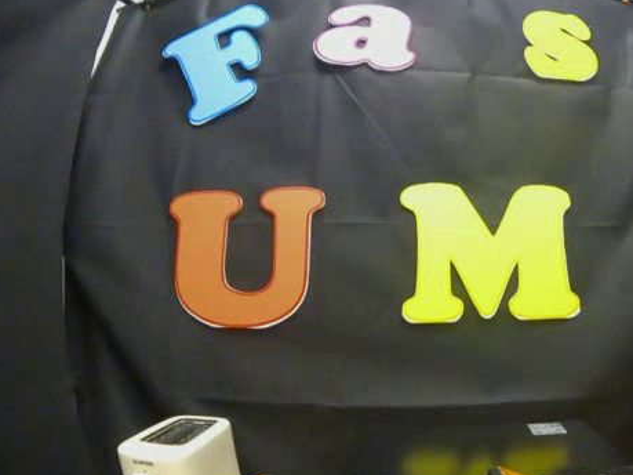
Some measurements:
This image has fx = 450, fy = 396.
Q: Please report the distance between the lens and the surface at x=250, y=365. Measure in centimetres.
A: About 75.4cm
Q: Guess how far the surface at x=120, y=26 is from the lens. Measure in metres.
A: About 0.958m
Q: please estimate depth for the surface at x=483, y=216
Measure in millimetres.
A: About 784mm
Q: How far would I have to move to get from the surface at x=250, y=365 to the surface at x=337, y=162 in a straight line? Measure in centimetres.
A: About 46.1cm
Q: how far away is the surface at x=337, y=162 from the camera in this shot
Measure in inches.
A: About 33.4in
